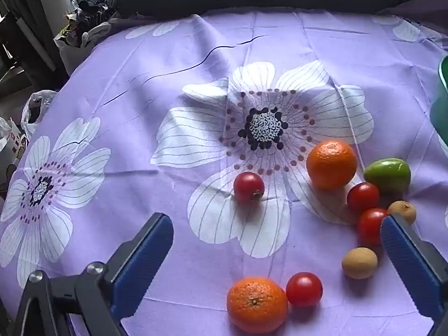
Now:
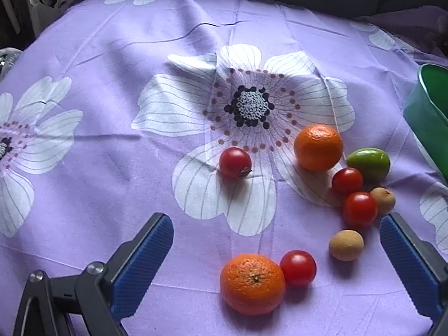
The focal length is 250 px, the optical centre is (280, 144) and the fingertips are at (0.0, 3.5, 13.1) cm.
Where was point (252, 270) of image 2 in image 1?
[251, 293]
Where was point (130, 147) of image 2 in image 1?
[149, 182]
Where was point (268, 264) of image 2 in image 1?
[269, 288]
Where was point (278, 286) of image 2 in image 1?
[276, 309]
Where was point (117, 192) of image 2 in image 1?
[139, 223]
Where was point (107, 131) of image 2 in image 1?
[131, 168]
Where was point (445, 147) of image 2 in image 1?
out of view
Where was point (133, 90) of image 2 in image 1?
[153, 125]
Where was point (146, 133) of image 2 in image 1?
[162, 167]
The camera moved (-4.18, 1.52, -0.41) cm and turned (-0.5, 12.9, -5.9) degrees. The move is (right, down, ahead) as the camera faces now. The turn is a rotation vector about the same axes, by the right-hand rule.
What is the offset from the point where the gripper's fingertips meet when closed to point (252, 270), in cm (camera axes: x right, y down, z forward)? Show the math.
In image 1: (251, 293)
Lens distortion: large, but it has little effect on this depth
With the camera's turn undone = (251, 293) rotated by (0.5, -12.9, 5.9) degrees = (175, 292)
Parallax in x = 175 - 252 = -77 px
Pixels from centre = 175 - 280 = -105 px
Depth = (focal length * move right - pixels from centre * move ahead) / parallax = (250 * (-4.18) - (-105) * (-0.41)) / (-77) = (-1045 - 43.05) / (-77) = -1088.05 / (-77) = 14.1 cm
Right of the camera: about -1.7 cm
Down from the camera: about 7.9 cm
Offset = (right, down, depth) - fingertips = (-1.7, 7.9, 14.1) - (0.0, 3.5, 13.1) = (-1.7, 4.4, 1.0) cm
Between the fingers? no
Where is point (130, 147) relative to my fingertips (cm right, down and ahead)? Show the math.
In image 1: (149, 182)
Lens distortion: large, but it has little effect on this depth
With the camera's turn undone = (149, 182) rotated by (0.5, -12.9, 5.9) degrees = (62, 167)
Parallax in x = 62 - 130 = -68 px
Pixels from centre = 62 - 280 = -218 px
Depth = (focal length * move right - pixels from centre * move ahead) / parallax = (250 * (-4.18) - (-218) * (-0.41)) / (-68) = (-1045 - 89.38) / (-68) = -1134.38 / (-68) = 16.7 cm
Right of the camera: about -11.5 cm
Down from the camera: about 0.3 cm
Offset = (right, down, depth) - fingertips = (-11.5, 0.3, 16.7) - (0.0, 3.5, 13.1) = (-11.5, -3.2, 3.6) cm
Between the fingers? no
